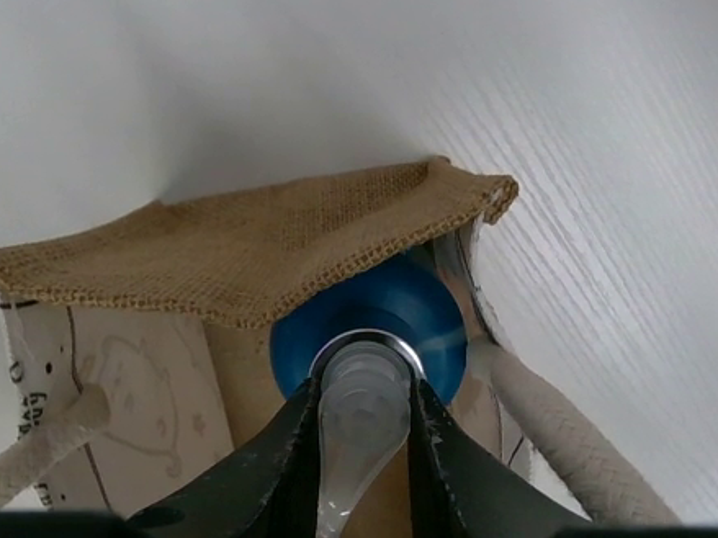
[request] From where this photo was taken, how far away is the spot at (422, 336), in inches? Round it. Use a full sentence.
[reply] The distance from the camera to the spot at (422, 336) is 7 in.
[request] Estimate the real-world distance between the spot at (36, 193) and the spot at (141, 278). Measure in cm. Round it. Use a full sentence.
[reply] The spot at (141, 278) lies at a distance from the spot at (36, 193) of about 17 cm.
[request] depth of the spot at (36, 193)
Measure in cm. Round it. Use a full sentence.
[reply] The spot at (36, 193) lies at roughly 31 cm from the camera.
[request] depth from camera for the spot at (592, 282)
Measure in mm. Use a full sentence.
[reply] Seen from the camera, the spot at (592, 282) lies at a depth of 313 mm.
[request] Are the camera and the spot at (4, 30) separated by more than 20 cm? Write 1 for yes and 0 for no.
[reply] 1
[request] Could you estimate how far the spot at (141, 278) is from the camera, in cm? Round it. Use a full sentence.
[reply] Along the camera's viewing axis, the spot at (141, 278) is 17 cm out.
